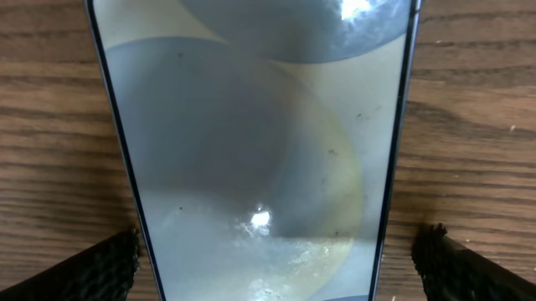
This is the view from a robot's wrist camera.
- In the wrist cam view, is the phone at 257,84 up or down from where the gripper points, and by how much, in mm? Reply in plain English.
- Viewed through the wrist-mounted camera, the phone at 257,84 is displaced vertically from the gripper's boresight by 55mm up.
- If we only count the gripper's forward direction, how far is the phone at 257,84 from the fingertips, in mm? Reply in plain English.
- Counting only the direction the gripper points, the phone at 257,84 is ahead of the jaw tips by 6mm.
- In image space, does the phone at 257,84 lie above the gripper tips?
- Yes.
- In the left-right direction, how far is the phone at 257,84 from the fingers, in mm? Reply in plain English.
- Relative to the jaws, the side-to-side position of the phone at 257,84 is 2mm to the left.
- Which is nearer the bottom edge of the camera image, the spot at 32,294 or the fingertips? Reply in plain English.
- The spot at 32,294 is closer to the bottom edge than the fingertips.
